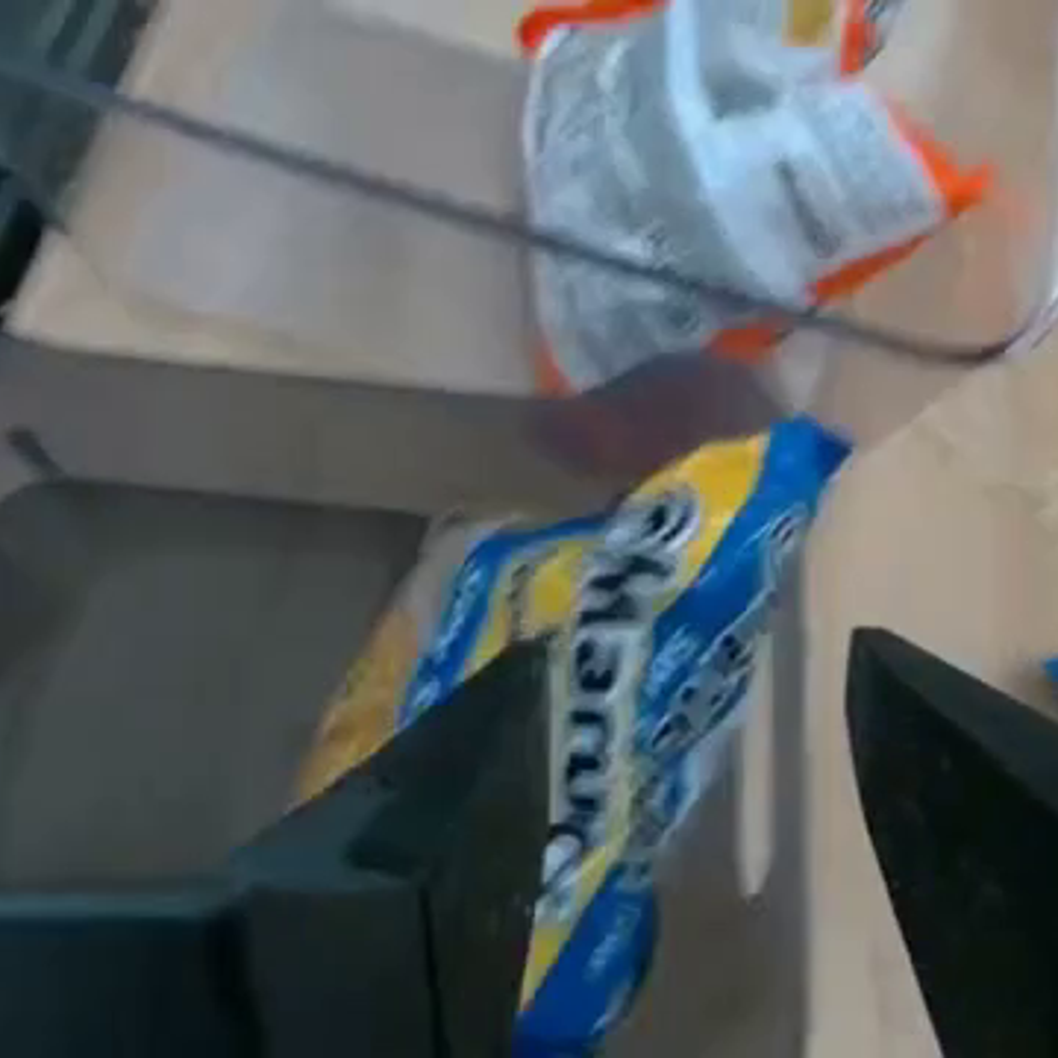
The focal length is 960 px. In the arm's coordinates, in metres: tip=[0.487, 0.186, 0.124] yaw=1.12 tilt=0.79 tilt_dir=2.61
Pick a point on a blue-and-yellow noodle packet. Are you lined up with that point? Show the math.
Blue-and-yellow noodle packet: at (621, 721)
Going straight down, the gripper lands at: (655, 743)
Gap right in the image ≈ -0.005 m
Gap up in the image ≈ 0.002 m
Image right, in the arm's axes = (cos(yaw), sin(yaw)) = (cos(1.12), sin(1.12)) = (0.436, 0.900)
Image up, in the arm's axes = (-sin(yaw), cos(yaw)) = (-0.900, 0.436)
Move = gap right × image right + gap up × image up = -0.005 × (0.436, 0.900) + 0.002 × (-0.900, 0.436) = (-0.004, -0.004) m
New position = tip + move = (0.487, 0.186) + (-0.004, -0.004) = (0.483, 0.182) m
Length of the move = √((-0.004)² + (-0.004)²) = 0.006 m
Lined up (within 0.02 m)? 0.006 < 0.02, so yes
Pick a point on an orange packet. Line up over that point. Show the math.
Orange packet: at (727, 133)
Going straight down, the gripper lands at: (655, 743)
Gap right in the image ≈ 0.022 m
Gap up in the image ≈ 0.141 m
Image right, in the arm's axes = (cos(yaw), sin(yaw)) = (cos(1.12), sin(1.12)) = (0.436, 0.900)
Image up, in the arm's axes = (-sin(yaw), cos(yaw)) = (-0.900, 0.436)
Move = gap right × image right + gap up × image up = 0.022 × (0.436, 0.900) + 0.141 × (-0.900, 0.436) = (-0.117, 0.081) m
New position = tip + move = (0.487, 0.186) + (-0.117, 0.081) = (0.370, 0.267) m
Length of the move = √((-0.117)² + 0.081²) = 0.142 m
Lined up to begin with (within 0.02 m)? 0.142 ≥ 0.02, so no
